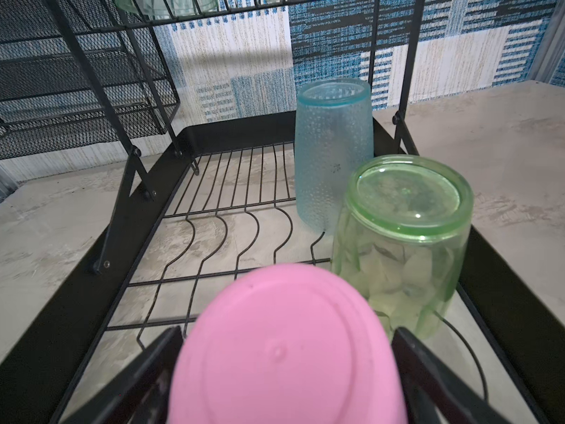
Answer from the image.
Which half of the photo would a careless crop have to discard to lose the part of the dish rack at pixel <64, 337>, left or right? Left.
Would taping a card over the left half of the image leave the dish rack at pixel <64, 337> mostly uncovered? No.
